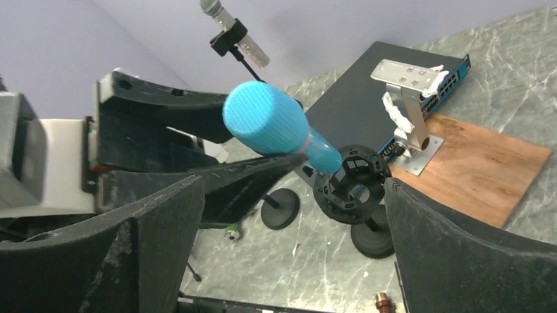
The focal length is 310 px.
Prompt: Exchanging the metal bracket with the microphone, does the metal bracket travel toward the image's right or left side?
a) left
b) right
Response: a

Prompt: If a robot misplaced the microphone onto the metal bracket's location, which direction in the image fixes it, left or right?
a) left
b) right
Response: a

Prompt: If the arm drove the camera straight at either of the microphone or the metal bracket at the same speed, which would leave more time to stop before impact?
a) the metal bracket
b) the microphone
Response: a

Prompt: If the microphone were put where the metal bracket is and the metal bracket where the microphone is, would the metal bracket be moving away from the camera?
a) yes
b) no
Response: b

